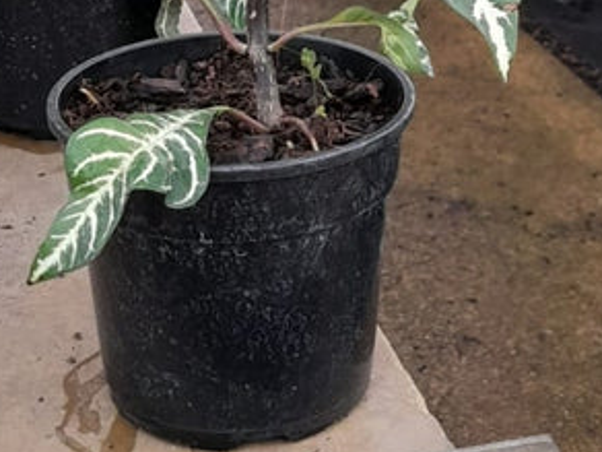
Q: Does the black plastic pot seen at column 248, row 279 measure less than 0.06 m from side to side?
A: no
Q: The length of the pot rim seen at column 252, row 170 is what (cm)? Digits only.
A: 14.2
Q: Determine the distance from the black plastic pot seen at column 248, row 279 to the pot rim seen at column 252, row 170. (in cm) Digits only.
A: 5.3
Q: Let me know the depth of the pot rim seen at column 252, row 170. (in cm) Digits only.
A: 92.1
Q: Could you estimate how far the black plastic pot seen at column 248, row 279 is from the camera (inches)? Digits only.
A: 37.3
